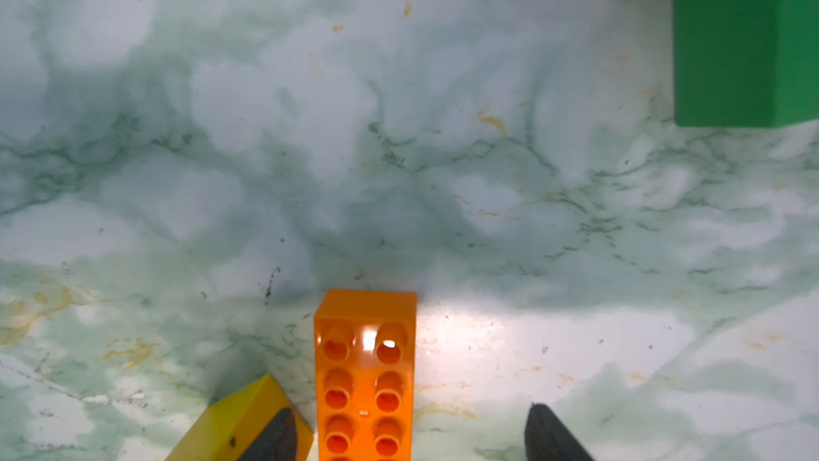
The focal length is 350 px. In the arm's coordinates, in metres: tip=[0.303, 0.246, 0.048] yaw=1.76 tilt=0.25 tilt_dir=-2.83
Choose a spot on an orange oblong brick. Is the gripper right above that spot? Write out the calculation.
Orange oblong brick: pixel (366, 322)
Going straight down, the gripper lands at: (405, 392)
Error right in the picture ≈ -0.012 m
Error up in the picture ≈ 0.021 m
Picture right, in the arm's axes = (cos(yaw), sin(yaw)) = (cos(1.76), sin(1.76)) = (-0.188, 0.982)
Picture up, in the arm's axes = (-sin(yaw), cos(yaw)) = (-0.982, -0.188)
Move = error right * picture right + error up * picture up = -0.012 * (-0.188, 0.982) + 0.021 * (-0.982, -0.188) = (-0.018, -0.016) m
New position = tip + move = (0.303, 0.246) + (-0.018, -0.016) = (0.285, 0.230) m
Length of the move = sqrt((-0.018)^2 + (-0.016)^2) = 0.024 m
Lined up (within 0.02 m)? 0.024 >= 0.02, so no
